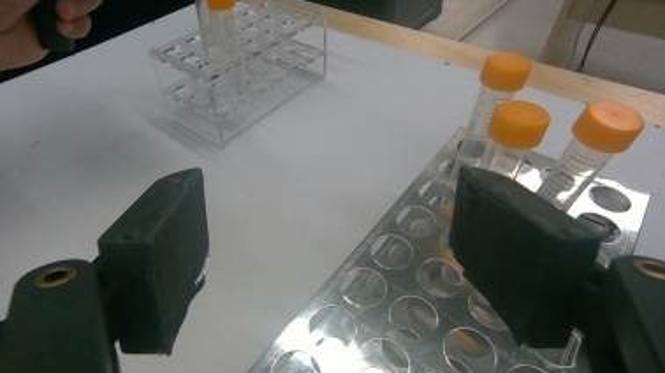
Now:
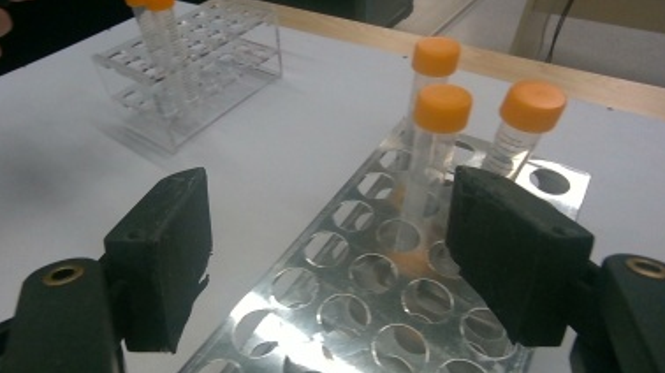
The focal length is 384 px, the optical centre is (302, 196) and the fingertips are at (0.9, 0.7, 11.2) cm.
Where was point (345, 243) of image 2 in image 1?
[410, 247]
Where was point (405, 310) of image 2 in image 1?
[472, 315]
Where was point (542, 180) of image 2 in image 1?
[603, 197]
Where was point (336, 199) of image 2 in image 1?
[399, 204]
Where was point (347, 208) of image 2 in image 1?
[410, 213]
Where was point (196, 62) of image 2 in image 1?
[248, 61]
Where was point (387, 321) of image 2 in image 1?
[456, 324]
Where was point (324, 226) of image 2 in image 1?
[388, 229]
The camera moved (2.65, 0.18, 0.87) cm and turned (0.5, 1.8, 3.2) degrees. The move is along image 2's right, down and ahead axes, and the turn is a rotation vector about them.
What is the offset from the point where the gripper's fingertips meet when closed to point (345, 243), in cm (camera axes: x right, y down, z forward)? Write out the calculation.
Same point in image 1: (410, 247)
Lens distortion: small
Without the rotation = (410, 247) rotated by (-0.5, -1.8, -3.2) degrees = (400, 244)
Parallax in x = 400 - 345 = 55 px
Pixels from centre = 400 - 302 = 98 px
Depth = (focal length * move right - pixels from centre * move ahead) / parallax = (384 * 2.65 - 98 * 0.87) / 55 = (1017.6 - 85.26) / 55 = 932.34 / 55 = 17.0 cm
Right of the camera = (x - centre x) * depth / focal length = (345 - 302) * 17.0 / 384 = 1.9 cm
Down from the camera = (y - centre y) * depth / focal length = (243 - 196) * 17.0 / 384 = 2.1 cm
Offset = (right, down, depth) - fingertips = (1.9, 2.1, 17.0) - (0.9, 0.7, 11.2) = (1.0, 1.4, 5.8) cm
Is that point where the fingertips would close? no
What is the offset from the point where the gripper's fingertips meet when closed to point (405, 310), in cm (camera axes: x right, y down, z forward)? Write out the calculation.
Same point in image 1: (472, 315)
Lens distortion: small
Without the rotation = (472, 315) rotated by (-0.5, -1.8, -3.2) degrees = (465, 308)
Parallax in x = 465 - 405 = 60 px
Pixels from centre = 465 - 302 = 163 px
Depth = (focal length * move right - pixels from centre * move ahead) / parallax = (384 * 2.65 - 163 * 0.87) / 60 = (1017.6 - 141.81) / 60 = 875.79 / 60 = 14.6 cm
Right of the camera = (x - centre x) * depth / focal length = (405 - 302) * 14.6 / 384 = 3.9 cm
Down from the camera = (y - centre y) * depth / focal length = (310 - 196) * 14.6 / 384 = 4.3 cm
Offset = (right, down, depth) - fingertips = (3.9, 4.3, 14.6) - (0.9, 0.7, 11.2) = (3.0, 3.6, 3.4) cm
Is that point where the fingertips would close? no
